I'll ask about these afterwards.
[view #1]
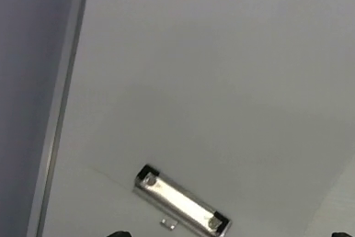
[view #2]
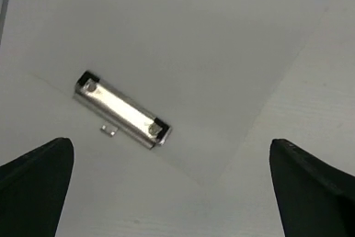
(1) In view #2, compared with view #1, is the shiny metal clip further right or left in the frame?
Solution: left
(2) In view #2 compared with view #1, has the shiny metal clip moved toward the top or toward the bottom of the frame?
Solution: toward the top
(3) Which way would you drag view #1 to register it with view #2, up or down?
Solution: up
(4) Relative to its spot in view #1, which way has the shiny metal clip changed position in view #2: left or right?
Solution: left
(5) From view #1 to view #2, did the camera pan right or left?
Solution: right
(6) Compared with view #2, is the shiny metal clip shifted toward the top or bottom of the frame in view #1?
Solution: bottom
